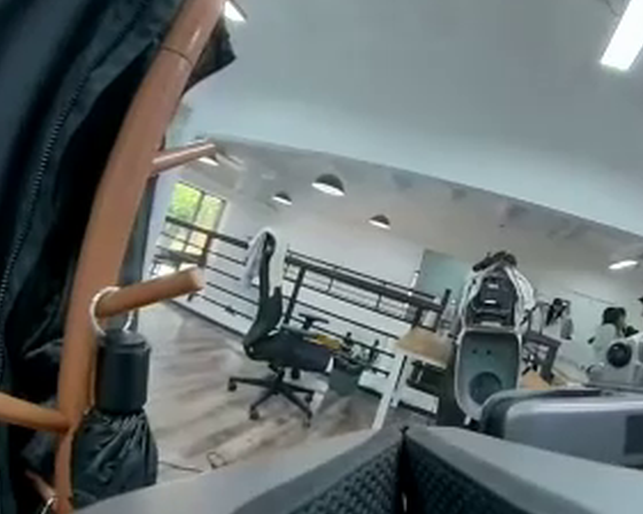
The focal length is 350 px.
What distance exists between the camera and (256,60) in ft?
13.391

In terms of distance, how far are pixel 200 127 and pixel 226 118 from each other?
0.407 meters

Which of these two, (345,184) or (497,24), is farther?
(345,184)

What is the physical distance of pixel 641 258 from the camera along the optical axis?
3088 millimetres

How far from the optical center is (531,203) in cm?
277.3

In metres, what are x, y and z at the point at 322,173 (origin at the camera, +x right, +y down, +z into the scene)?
(-0.002, -1.174, 4.829)

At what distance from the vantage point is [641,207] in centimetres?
229.3

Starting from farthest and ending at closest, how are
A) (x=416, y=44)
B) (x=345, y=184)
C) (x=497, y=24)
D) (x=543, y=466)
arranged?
(x=345, y=184), (x=416, y=44), (x=497, y=24), (x=543, y=466)

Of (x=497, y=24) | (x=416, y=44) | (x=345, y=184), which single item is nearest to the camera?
(x=497, y=24)

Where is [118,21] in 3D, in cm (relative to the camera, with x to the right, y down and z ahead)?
(-16.7, -18.1, 23.4)

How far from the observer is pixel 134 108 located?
251mm

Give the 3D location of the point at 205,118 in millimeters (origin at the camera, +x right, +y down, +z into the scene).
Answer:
(-1538, -1776, 4362)

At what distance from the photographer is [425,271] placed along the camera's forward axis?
416.8cm

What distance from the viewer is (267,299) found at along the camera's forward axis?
234.4 cm

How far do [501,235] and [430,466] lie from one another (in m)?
4.355

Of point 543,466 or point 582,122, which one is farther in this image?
point 582,122

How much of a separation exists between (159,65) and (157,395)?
7.574 feet

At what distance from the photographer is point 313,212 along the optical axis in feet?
15.937

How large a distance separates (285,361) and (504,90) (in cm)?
311.2

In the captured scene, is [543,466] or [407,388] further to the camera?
[407,388]

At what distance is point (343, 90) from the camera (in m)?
3.584

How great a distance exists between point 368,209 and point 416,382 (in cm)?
230.3

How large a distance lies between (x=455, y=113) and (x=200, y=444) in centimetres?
337.6
